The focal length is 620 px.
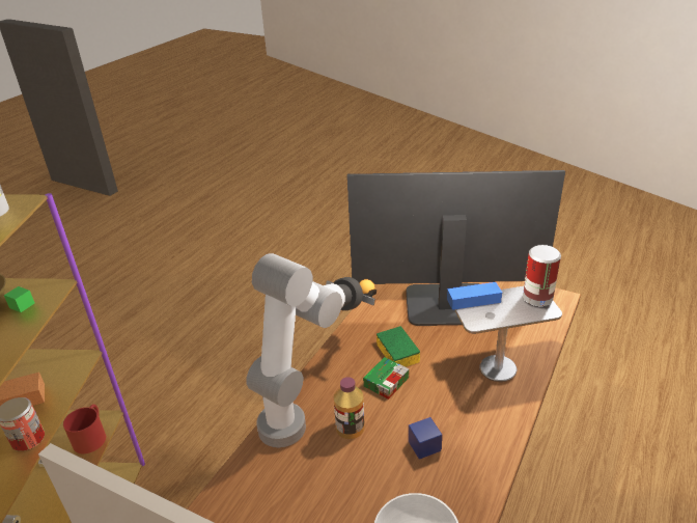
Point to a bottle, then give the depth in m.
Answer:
(349, 410), 1.254 m

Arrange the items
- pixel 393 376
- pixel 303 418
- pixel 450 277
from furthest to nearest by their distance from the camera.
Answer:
pixel 450 277, pixel 393 376, pixel 303 418

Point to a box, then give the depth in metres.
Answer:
(386, 378), 1.402 metres

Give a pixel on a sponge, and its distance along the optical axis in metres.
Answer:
(398,347), 1.475 metres

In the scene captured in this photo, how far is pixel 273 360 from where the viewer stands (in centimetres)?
120.1

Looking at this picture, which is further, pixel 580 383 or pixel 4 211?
pixel 580 383

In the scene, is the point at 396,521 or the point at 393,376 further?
the point at 393,376

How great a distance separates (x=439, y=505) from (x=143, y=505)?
554mm

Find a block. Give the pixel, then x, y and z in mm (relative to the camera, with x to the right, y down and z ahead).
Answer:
(474, 296), at (272, 75, 1332)

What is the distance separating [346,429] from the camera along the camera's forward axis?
128.5 centimetres

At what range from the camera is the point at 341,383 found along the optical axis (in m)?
1.251

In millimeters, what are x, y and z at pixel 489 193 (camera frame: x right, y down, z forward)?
(332, -160, 1460)

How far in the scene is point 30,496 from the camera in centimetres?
171.1

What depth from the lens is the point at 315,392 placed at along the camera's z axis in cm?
141.6

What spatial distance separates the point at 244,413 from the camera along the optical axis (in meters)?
2.251

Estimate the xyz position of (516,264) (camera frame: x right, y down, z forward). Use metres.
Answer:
(0.427, 0.007, 1.571)

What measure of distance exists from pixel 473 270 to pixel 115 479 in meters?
1.018

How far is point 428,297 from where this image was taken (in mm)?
1672

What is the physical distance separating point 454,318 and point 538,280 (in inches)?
13.43

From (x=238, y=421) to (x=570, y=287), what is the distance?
156.1 centimetres

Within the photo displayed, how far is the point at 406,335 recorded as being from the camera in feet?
4.945
